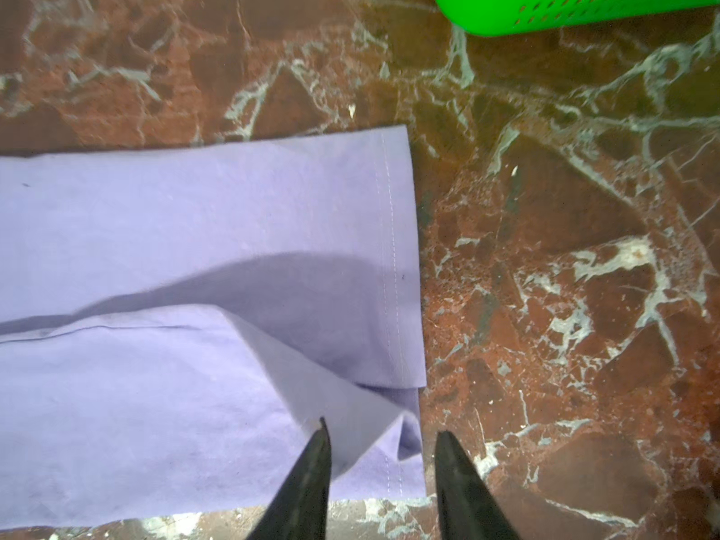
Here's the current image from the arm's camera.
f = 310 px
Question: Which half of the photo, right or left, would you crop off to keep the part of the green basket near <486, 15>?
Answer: left

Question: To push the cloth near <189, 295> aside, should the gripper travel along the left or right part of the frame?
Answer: left

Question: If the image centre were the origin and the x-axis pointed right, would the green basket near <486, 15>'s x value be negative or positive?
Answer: positive

